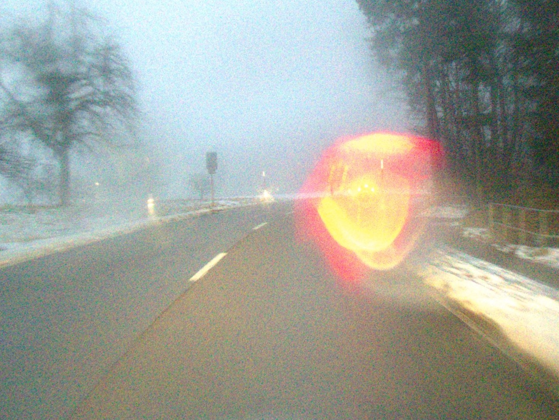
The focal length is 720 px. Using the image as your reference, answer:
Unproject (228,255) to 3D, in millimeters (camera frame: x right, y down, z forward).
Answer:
(-1087, 936, 15525)

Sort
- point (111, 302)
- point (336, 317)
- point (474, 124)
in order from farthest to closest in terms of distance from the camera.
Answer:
point (474, 124), point (111, 302), point (336, 317)

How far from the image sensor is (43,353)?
257 inches

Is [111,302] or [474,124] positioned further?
[474,124]

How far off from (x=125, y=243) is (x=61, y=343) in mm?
11000

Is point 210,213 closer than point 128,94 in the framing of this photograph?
Yes

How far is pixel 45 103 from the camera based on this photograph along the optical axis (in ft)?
118

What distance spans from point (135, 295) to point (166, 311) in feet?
3.51

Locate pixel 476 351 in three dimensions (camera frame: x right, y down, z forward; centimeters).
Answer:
(186, 127, 680)

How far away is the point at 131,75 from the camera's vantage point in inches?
1690

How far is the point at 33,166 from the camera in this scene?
2525 cm

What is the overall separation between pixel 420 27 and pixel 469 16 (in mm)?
21169

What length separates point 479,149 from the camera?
124 ft

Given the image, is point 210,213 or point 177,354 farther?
point 210,213

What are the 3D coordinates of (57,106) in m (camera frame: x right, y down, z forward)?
(-11.27, -5.02, 36.68)

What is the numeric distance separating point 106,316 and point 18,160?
20.9m

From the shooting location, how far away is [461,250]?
52.5ft

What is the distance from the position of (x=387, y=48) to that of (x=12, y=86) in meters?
20.7

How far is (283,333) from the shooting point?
752 centimetres

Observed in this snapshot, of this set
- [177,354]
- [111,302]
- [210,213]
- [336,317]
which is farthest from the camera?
[210,213]

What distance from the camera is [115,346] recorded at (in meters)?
6.88

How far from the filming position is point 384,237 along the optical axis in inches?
764

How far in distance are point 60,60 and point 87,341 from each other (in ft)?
104
